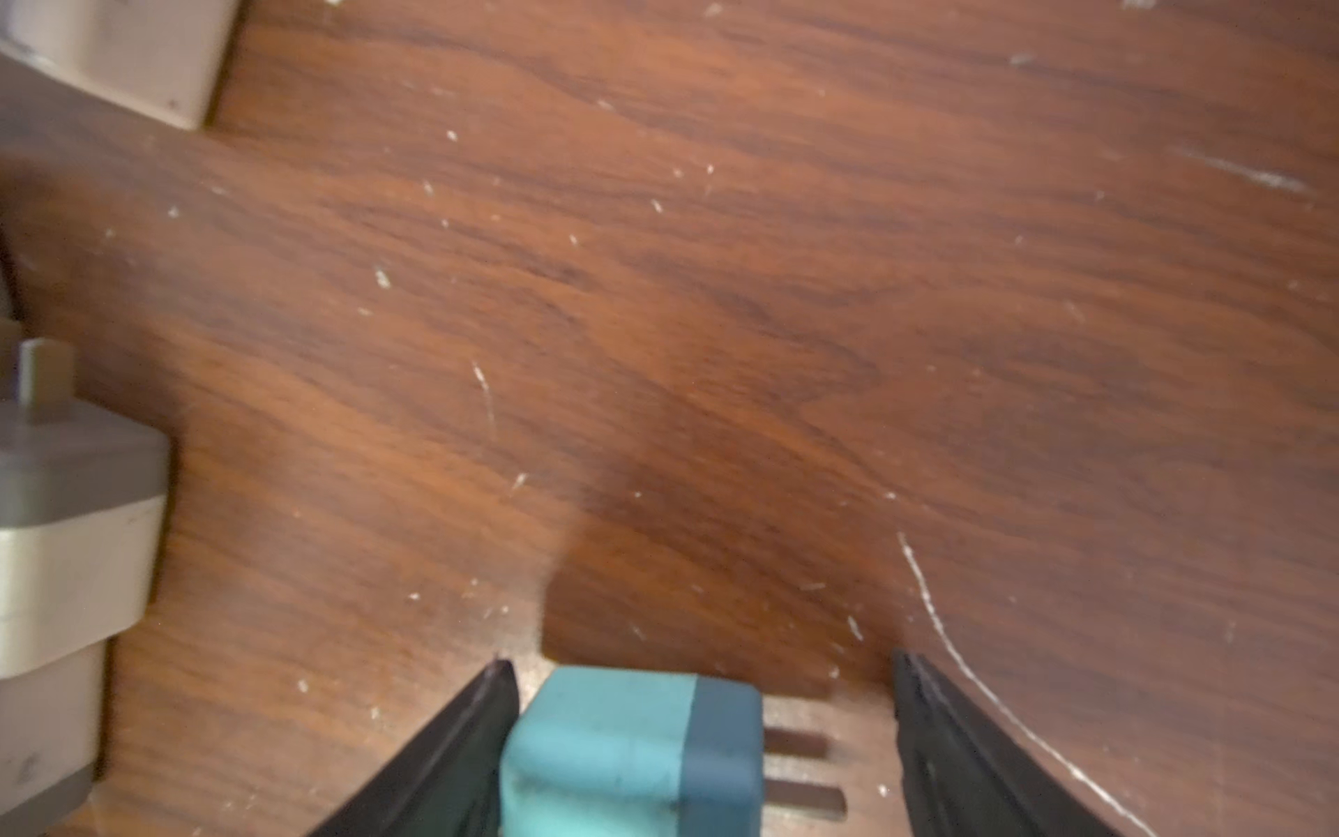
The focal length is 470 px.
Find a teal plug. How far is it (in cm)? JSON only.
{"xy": [634, 751], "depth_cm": 7.5}
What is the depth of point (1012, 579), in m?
0.09
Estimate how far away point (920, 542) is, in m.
0.09
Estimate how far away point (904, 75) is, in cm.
8.3
